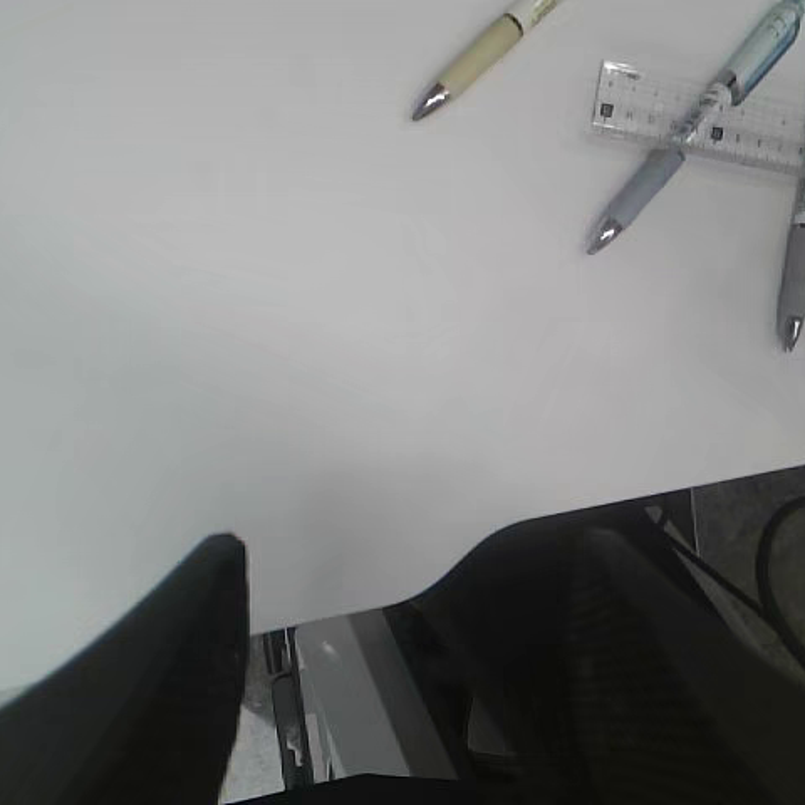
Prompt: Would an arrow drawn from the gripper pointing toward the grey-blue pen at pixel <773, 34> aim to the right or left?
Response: right

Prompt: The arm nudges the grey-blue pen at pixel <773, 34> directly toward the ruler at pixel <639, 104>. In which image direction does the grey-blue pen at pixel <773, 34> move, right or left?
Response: left

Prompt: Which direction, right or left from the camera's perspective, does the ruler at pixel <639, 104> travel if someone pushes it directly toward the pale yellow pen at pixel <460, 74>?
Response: left

